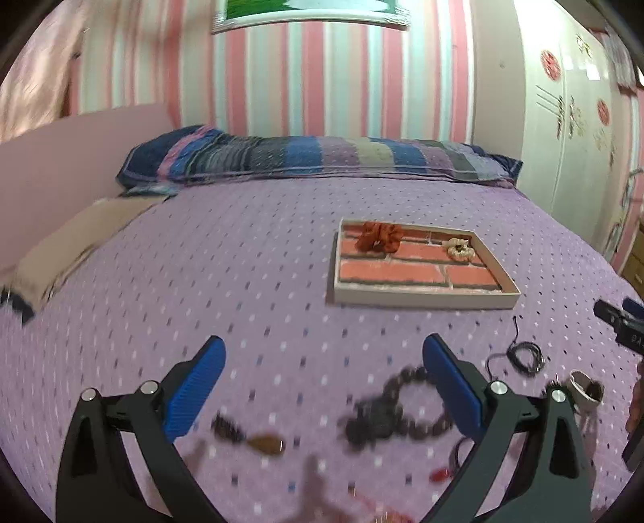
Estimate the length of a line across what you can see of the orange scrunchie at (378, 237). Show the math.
Real span ~ 5.7 cm
Edges: (378, 251), (380, 223)
Span in the image = sqrt((380 - 378)**2 + (251 - 223)**2) = 28 px
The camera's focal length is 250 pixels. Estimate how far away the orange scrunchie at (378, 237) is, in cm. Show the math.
Depth = focal length * real span / span in the image = 250 * 5.7 / 28 = 50.9 cm
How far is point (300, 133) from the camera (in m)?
1.52
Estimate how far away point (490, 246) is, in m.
0.53
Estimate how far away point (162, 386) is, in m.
0.07
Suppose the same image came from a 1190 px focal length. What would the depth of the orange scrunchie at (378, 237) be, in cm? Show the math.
Depth = focal length * real span / span in the image = 1190 * 5.7 / 28 = 242.2 cm
